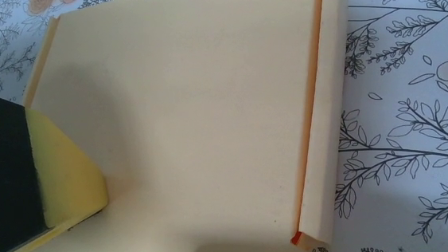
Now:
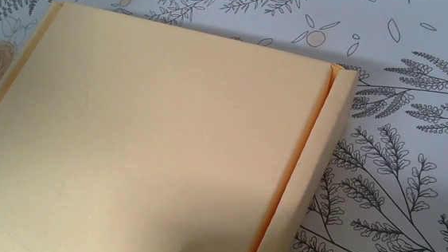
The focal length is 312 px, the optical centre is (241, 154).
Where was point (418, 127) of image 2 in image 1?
out of view
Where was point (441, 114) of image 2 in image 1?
out of view
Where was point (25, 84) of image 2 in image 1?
out of view
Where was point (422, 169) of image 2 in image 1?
out of view
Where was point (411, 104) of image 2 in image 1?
out of view
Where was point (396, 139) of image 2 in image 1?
out of view
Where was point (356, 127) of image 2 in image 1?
out of view
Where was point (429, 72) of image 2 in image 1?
out of view
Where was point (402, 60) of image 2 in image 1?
out of view
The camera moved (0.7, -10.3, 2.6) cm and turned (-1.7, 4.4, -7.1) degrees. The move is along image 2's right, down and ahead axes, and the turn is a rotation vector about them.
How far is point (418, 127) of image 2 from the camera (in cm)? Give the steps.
Same point in image 1: out of view, so can't triangulate
Depth ≈ 12.5 cm
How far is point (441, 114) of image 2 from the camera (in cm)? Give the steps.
Same point in image 1: out of view, so can't triangulate
Depth ≈ 12.4 cm
